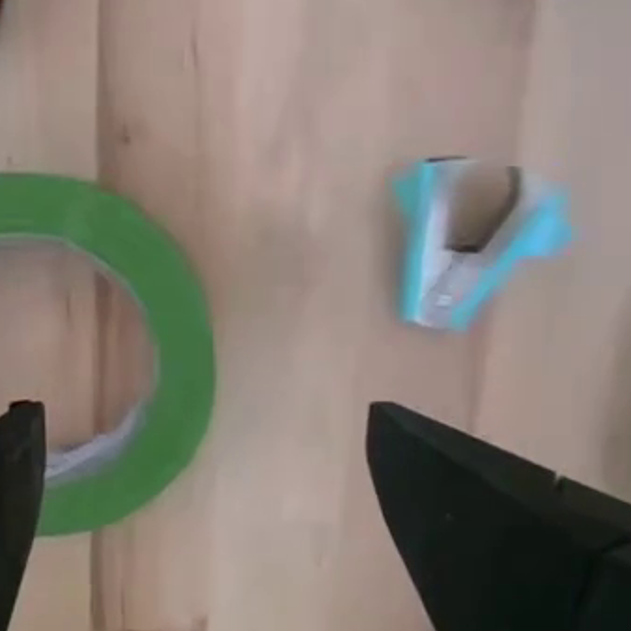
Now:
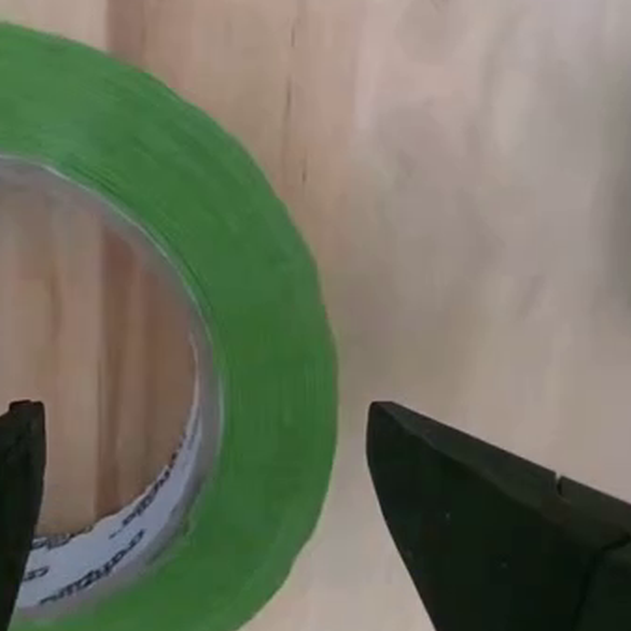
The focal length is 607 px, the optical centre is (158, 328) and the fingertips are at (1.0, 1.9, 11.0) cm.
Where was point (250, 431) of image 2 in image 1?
[170, 383]
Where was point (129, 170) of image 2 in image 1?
[109, 243]
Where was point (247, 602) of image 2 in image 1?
[170, 475]
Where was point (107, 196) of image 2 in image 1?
[97, 257]
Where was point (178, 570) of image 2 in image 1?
[135, 458]
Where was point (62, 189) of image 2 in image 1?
[73, 252]
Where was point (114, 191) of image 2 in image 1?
[101, 254]
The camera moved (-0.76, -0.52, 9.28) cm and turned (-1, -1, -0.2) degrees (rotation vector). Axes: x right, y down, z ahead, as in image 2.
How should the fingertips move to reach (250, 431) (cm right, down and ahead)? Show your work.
Same point in image 1: (170, 383)
Lens distortion: small
Corrected for the turn = (170, 383) rotated by (1, 1, 0.2) degrees = (180, 372)
Disparity in x = 180 - 250 = -70 px
Pixels from centre = 180 - 158 = 22 px
Depth = (focal length * move right - pixels from centre * move ahead) / disparity = (607 * (-0.76) - 22 * 9.28) / (-70) = (-461.32 - 204.16) / (-70) = -665.48 / (-70) = 9.5 cm
Right of the camera = (x - centre x) * depth / focal length = (250 - 158) * 9.5 / 607 = 1.4 cm
Down from the camera = (y - centre y) * depth / focal length = (431 - 328) * 9.5 / 607 = 1.6 cm
Offset = (right, down, depth) - fingertips = (1.4, 1.6, 9.5) - (1.0, 1.9, 11.0) = (0.4, -0.3, -1.5) cm
If I closed now, would that point be between the fingertips? yes
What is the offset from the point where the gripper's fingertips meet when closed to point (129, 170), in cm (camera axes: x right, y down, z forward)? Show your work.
Same point in image 1: (109, 243)
Lens distortion: small
Corrected for the turn = (109, 243) rotated by (1, 1, 0.2) degrees = (120, 232)
Disparity in y = 232 - 170 = 62 px
Pixels from centre = 232 - 328 = -96 px
Depth = (focal length * move down - pixels from centre * move ahead) / disparity = (607 * (-0.52) - (-96) * 9.28) / 62 = (-315.64 - (-890.88)) / 62 = 575.24 / 62 = 9.3 cm
Right of the camera = (x - centre x) * depth / focal length = (129 - 158) * 9.3 / 607 = -0.4 cm
Down from the camera = (y - centre y) * depth / focal length = (170 - 328) * 9.3 / 607 = -2.4 cm
Offset = (right, down, depth) - fingertips = (-0.4, -2.4, 9.3) - (1.0, 1.9, 11.0) = (-1.4, -4.3, -1.7) cm
If I closed now, would that point be between the fingertips? no
